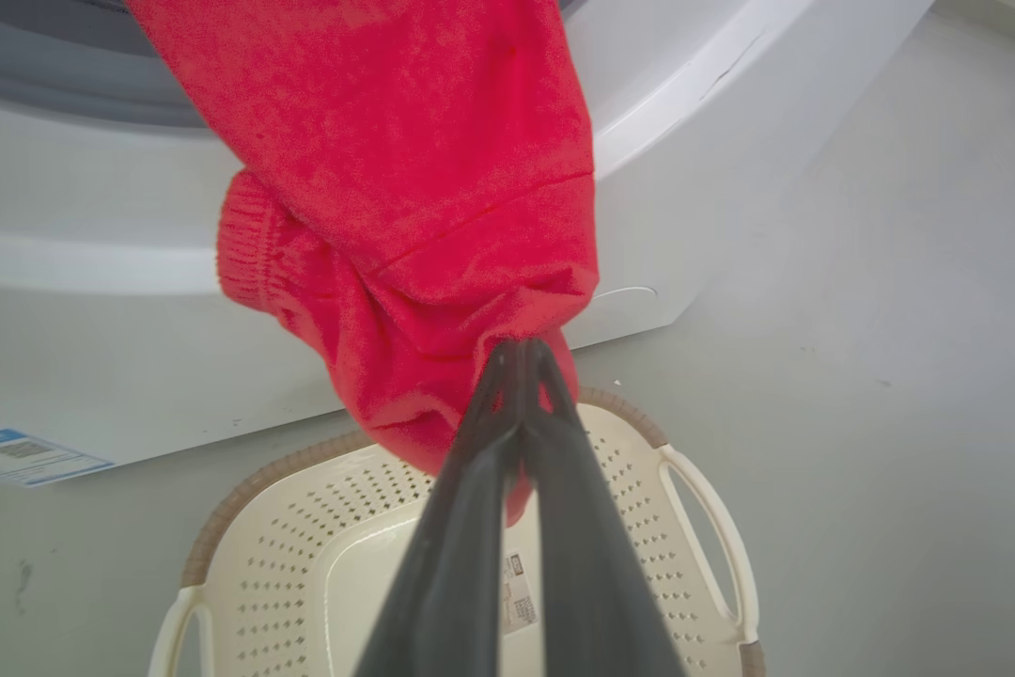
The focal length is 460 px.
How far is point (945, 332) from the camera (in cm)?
58.7
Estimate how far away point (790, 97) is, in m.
0.238
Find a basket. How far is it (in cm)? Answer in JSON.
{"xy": [297, 551], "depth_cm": 34.5}
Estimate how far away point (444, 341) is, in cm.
14.8
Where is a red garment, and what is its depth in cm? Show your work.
Pixel: (394, 106)
Opposite edges: (218, 258), (591, 134)
Apparent size = sqrt((591 - 218)**2 + (258 - 134)**2) = 393 px
True size ~ 13.1 cm
Distance from the camera = focal length * true size / apparent size = 460 * 13.1 / 393 = 15.3 cm
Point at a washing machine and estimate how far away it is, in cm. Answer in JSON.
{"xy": [101, 358], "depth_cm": 24.6}
